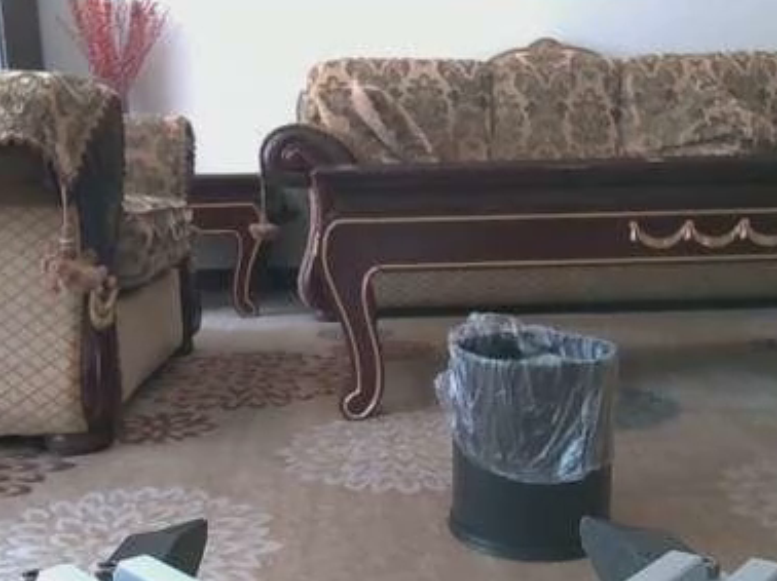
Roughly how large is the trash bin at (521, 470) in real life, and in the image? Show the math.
Physical span ≈ 33.1 cm
Edge pixels: (517, 559), (529, 325)
Span in the image = √((529 − 517)² + (559 − 325)²) = 234 px
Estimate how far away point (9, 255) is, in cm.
135.5
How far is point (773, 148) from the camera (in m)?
3.093
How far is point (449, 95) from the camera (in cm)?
319.5
